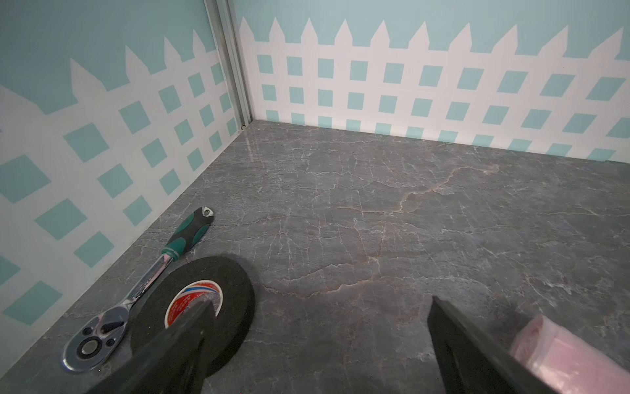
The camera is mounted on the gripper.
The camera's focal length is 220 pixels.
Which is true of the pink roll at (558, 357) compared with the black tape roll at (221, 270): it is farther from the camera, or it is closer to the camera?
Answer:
closer
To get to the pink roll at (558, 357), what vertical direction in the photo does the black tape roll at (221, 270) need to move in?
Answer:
down
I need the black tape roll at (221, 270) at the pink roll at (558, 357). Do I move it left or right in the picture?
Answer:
right
